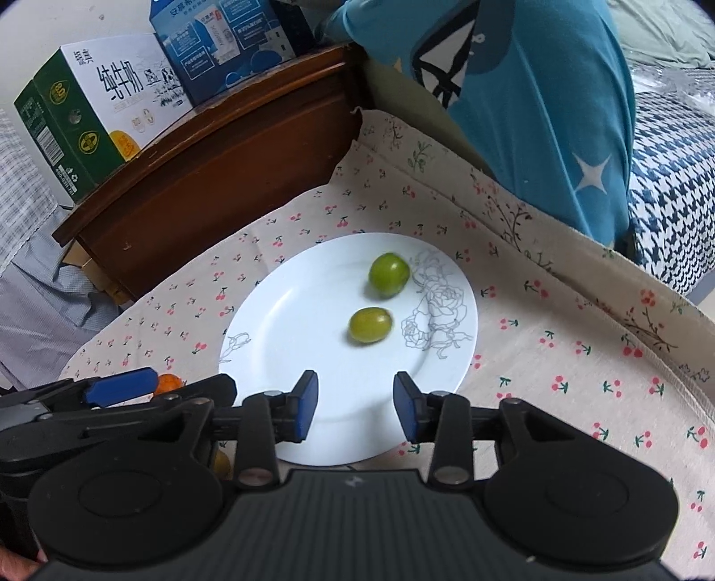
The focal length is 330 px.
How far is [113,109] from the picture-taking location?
293 millimetres

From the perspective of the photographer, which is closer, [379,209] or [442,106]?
[442,106]

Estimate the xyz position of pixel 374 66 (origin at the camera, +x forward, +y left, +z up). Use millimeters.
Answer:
(296, -23, 254)

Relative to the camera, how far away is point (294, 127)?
1.207 ft

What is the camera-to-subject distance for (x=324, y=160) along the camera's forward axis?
0.408 m

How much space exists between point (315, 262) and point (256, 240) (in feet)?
0.390

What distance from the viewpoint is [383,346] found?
23.5 cm

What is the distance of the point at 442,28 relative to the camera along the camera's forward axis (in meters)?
0.149

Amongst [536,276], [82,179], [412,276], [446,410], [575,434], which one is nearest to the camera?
[575,434]

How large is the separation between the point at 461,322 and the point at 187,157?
36.5 centimetres

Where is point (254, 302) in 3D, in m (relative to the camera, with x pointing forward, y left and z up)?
(0.300, 0.092, -0.002)

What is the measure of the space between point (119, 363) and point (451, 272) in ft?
1.290

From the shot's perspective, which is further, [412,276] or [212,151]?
[212,151]

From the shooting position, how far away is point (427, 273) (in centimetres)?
25.4

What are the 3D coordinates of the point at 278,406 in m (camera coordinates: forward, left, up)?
(0.102, 0.024, -0.034)

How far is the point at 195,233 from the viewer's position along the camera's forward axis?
1.400 feet

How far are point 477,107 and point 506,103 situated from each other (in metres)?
0.028

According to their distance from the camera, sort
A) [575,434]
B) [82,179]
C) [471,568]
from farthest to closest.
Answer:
[82,179] > [575,434] > [471,568]

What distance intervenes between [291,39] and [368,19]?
0.921 ft

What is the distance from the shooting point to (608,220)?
0.491 ft

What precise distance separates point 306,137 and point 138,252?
0.294 meters

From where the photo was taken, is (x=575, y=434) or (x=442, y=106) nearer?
(x=575, y=434)

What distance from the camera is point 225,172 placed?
0.383 meters
